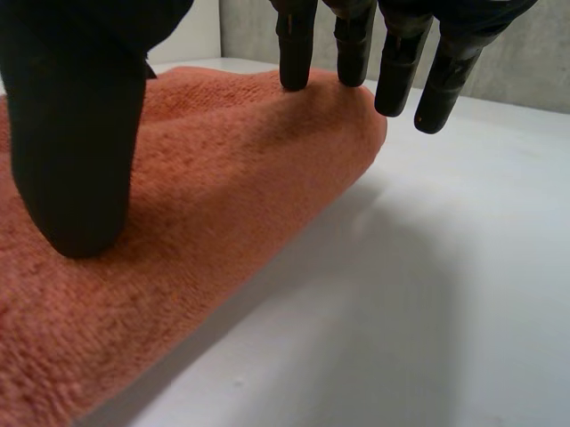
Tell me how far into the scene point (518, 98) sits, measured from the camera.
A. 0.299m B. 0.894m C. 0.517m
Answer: C.
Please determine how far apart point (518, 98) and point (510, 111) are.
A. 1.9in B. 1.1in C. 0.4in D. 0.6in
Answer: A.
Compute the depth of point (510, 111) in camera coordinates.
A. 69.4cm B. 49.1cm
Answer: B.
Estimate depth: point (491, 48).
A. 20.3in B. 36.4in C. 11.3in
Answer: A.
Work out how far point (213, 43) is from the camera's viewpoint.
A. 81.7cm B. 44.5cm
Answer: A.
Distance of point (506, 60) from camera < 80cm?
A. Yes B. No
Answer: A.
